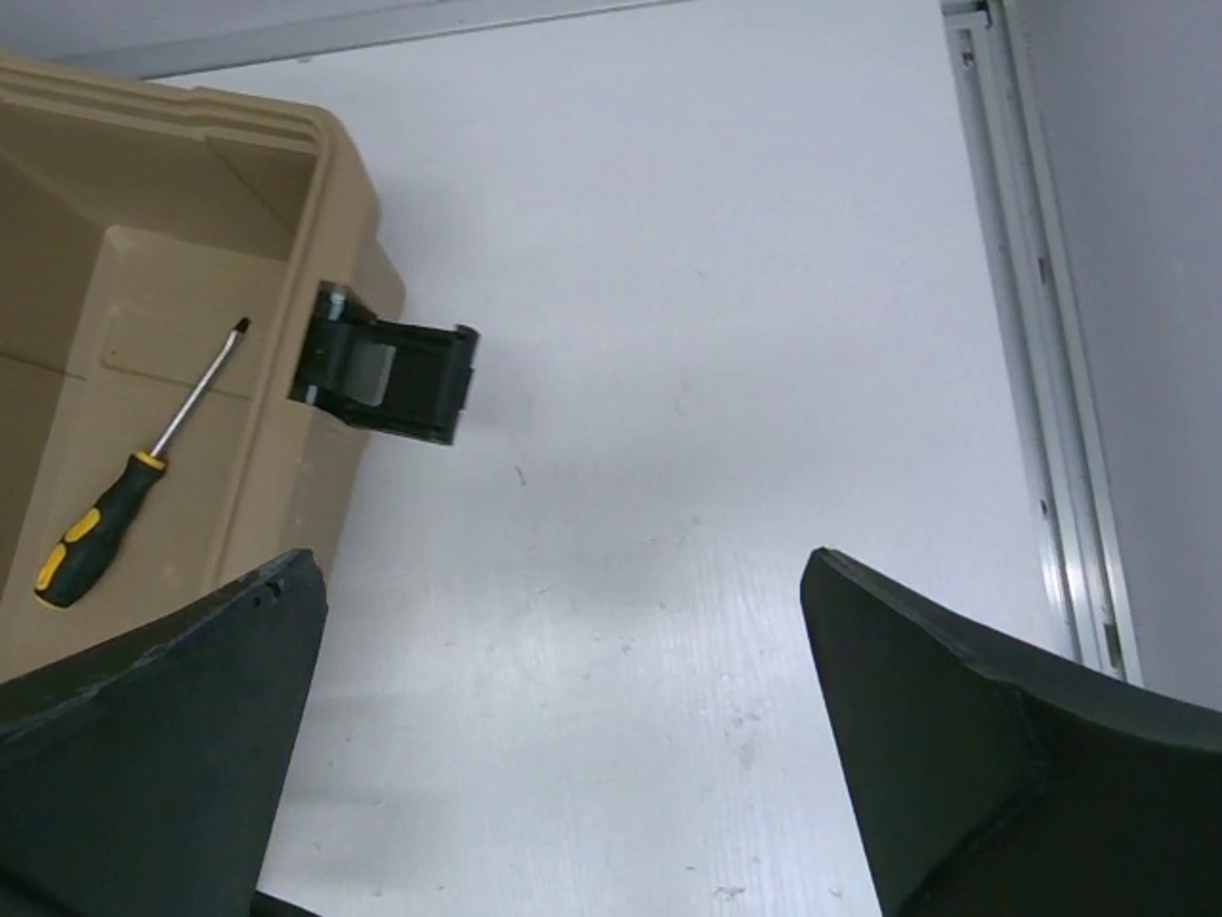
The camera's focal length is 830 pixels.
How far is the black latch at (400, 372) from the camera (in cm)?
33.2
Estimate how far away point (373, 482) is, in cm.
49.4
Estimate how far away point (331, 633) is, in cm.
48.6
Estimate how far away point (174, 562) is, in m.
0.49
